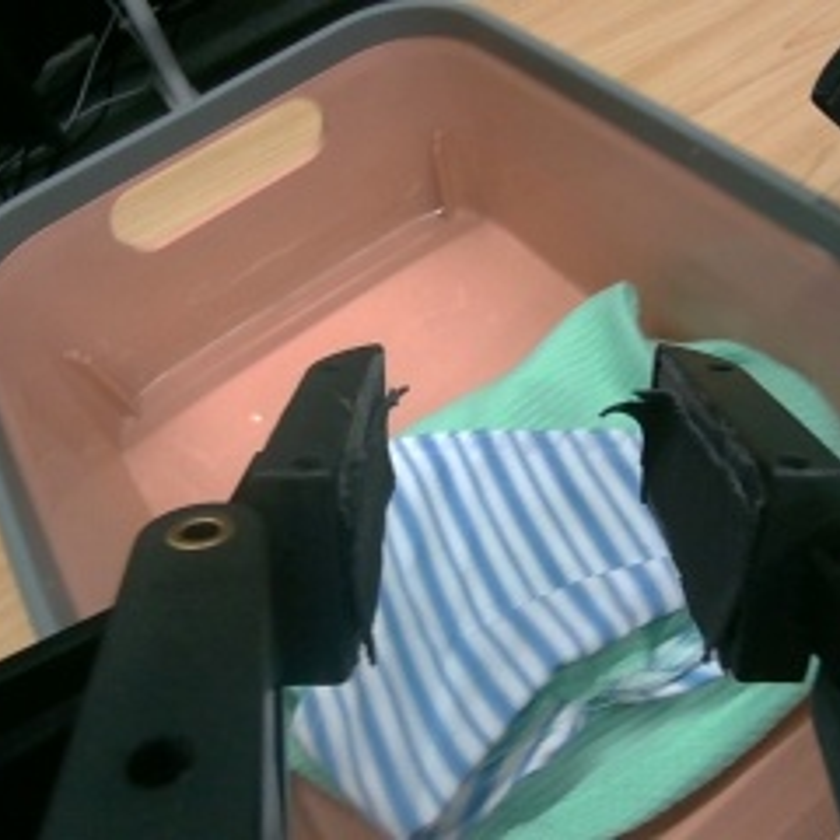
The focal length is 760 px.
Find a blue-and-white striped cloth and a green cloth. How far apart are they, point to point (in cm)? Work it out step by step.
Blue-and-white striped cloth: pixel (530, 568), depth ≈ 21.0 cm
Green cloth: pixel (652, 747), depth ≈ 19.1 cm
Offset in the image plane ≈ 5.1 cm
Depth offset = 21.0 − 19.1 = 1.9 cm
Total distance = √(offset in the image plane² + depth offset²) = √(5.1² + 1.9²) = 5.4 cm
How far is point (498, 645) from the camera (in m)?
0.190
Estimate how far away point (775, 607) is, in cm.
8.1
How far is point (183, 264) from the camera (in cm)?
27.8
